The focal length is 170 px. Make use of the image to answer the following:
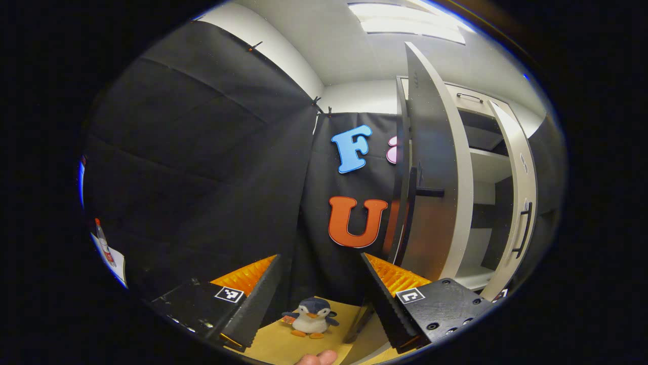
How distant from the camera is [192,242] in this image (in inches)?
14.36

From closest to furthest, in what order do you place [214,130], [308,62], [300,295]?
[214,130] → [300,295] → [308,62]

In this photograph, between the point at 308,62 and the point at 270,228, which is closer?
the point at 270,228

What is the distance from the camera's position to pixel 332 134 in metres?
0.985

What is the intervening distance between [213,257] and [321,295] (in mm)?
684

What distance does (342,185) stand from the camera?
0.879m

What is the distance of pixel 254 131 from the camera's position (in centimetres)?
58.5

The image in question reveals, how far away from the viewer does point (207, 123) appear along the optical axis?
0.396 metres

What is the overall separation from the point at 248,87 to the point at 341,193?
29.42 inches

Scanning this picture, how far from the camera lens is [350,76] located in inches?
60.32

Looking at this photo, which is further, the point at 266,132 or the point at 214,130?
the point at 266,132

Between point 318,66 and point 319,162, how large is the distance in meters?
1.529

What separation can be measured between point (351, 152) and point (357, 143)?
7.1cm

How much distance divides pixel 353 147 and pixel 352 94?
1121 millimetres

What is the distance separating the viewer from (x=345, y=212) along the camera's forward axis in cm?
82.4

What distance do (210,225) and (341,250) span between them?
2.060 feet

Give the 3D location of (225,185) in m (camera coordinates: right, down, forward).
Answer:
(-0.341, 0.005, 0.487)

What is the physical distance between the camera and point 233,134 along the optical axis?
0.498 m

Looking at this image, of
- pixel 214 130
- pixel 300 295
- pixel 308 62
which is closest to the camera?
pixel 214 130

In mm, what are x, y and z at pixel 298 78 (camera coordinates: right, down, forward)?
(-246, -1201, 1289)

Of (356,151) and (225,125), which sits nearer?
(225,125)

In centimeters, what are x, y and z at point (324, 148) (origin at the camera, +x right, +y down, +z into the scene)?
(0.8, -24.3, 95.4)

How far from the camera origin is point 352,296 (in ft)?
2.303
